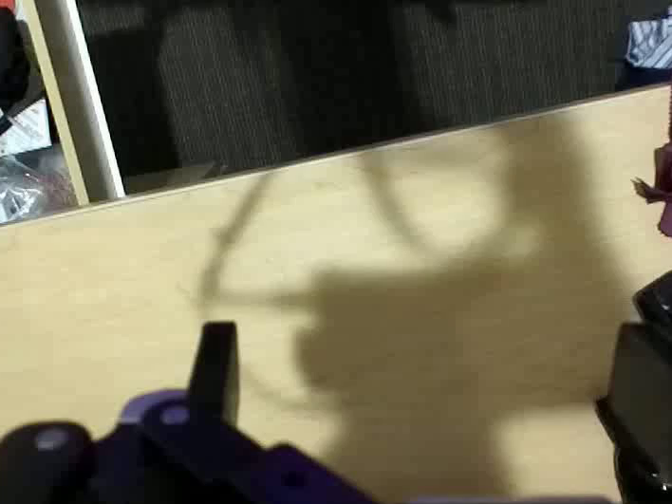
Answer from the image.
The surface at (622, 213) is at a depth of 59 cm.
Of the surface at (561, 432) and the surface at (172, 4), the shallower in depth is the surface at (561, 432).
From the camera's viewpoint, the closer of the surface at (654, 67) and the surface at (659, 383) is the surface at (659, 383).
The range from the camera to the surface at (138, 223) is 59 cm.
